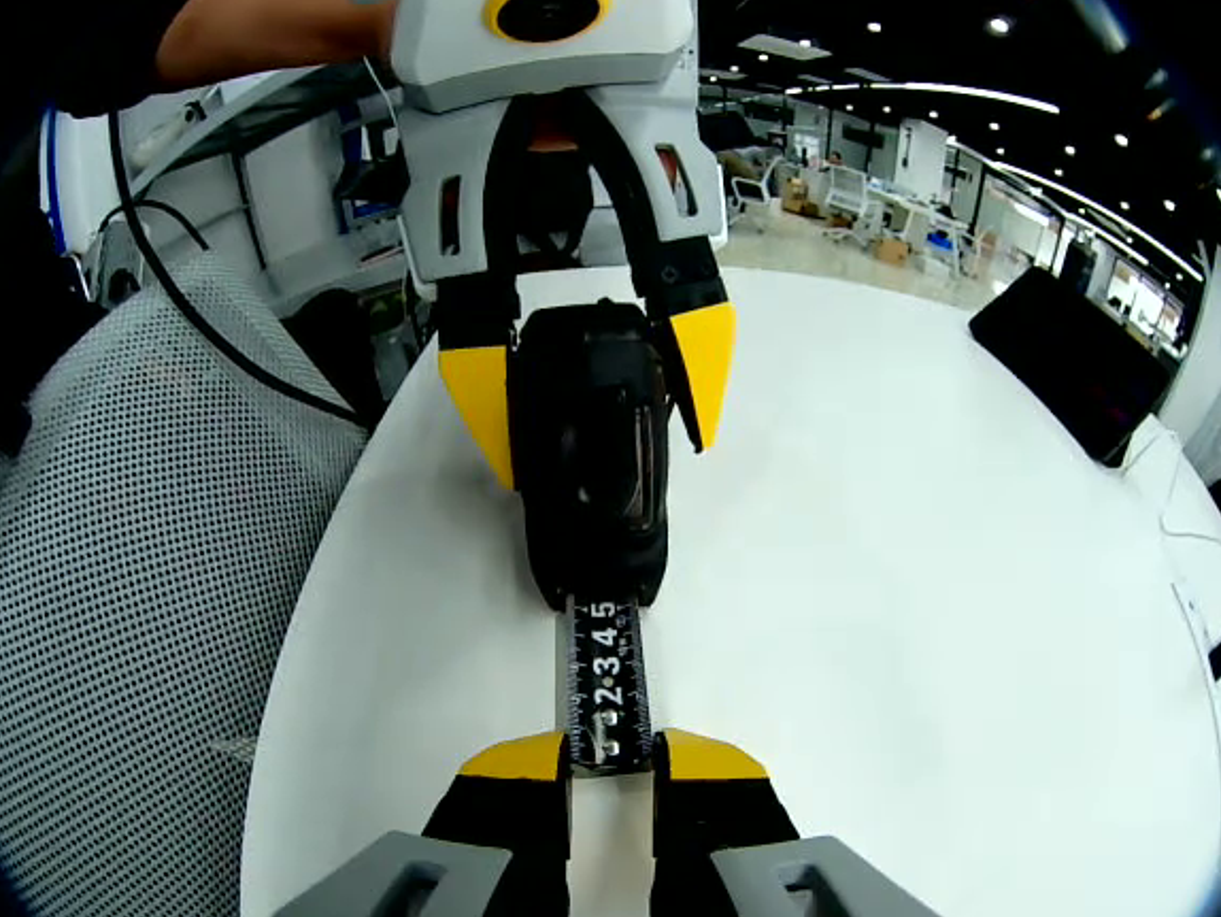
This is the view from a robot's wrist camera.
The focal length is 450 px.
How far is the tape measure located at [605, 671] from me, looking through this camera?
about 12.9 cm
What does the tape measure located at [605, 671] measure across?
about 2.2 cm
